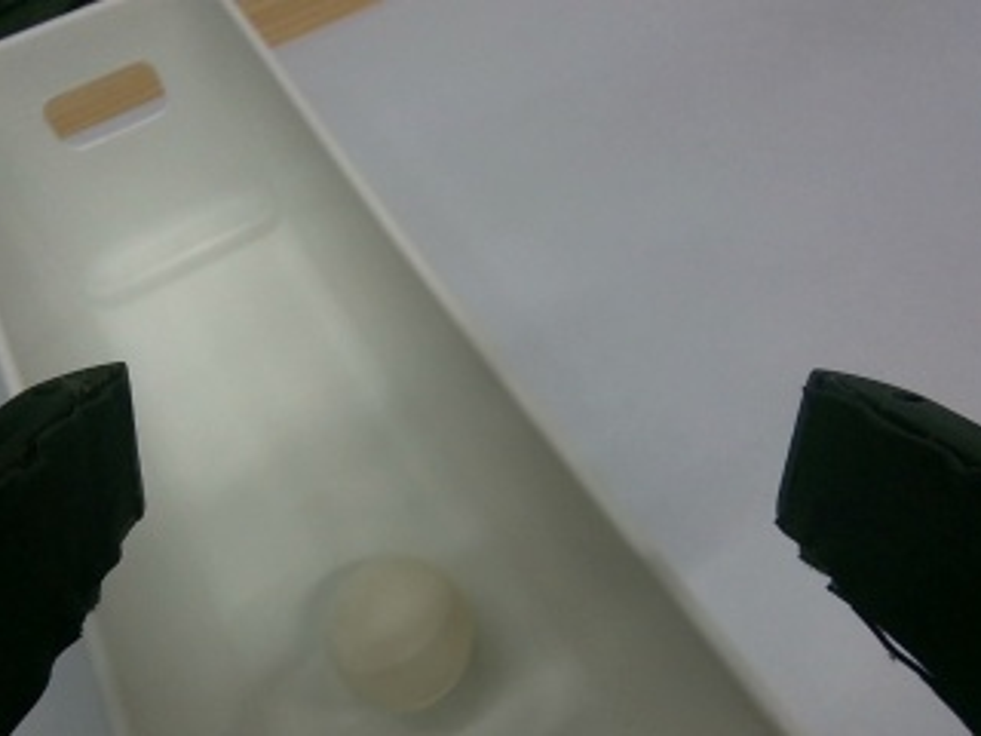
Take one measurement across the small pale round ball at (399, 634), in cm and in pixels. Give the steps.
Real size ≈ 4.5 cm
Edge pixels: (326, 634), (473, 634)
Size in the image = 473 - 326 = 147 px
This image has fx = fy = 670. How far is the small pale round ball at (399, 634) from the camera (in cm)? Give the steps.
Distance = focal length × real size / size in the image = 670 × 4.5 / 147 = 20.5 cm
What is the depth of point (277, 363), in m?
0.250
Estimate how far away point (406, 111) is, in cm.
31.0
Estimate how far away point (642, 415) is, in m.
0.231
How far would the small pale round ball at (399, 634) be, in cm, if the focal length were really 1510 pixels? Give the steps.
Distance = focal length × real size / size in the image = 1510 × 4.5 / 147 = 46.2 cm
